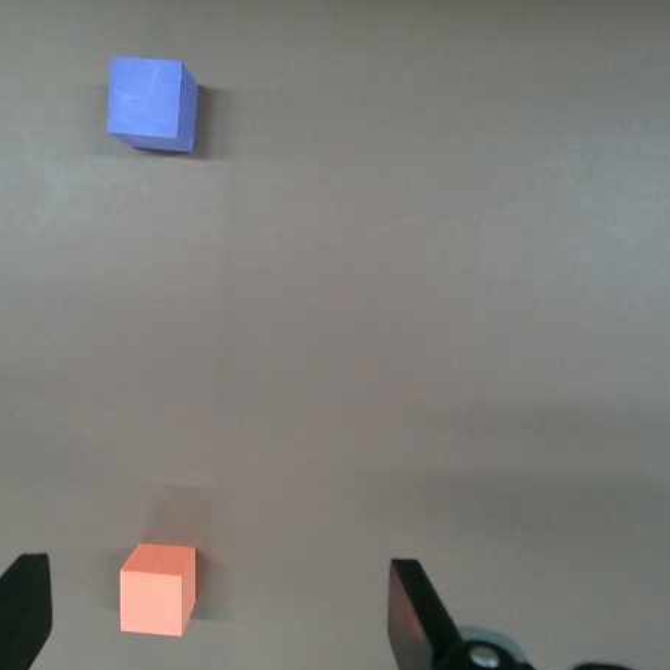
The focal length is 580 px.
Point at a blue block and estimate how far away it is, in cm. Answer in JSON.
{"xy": [151, 104], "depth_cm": 46.6}
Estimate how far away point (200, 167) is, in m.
0.530
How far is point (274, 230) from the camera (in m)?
0.533
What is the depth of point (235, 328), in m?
0.551
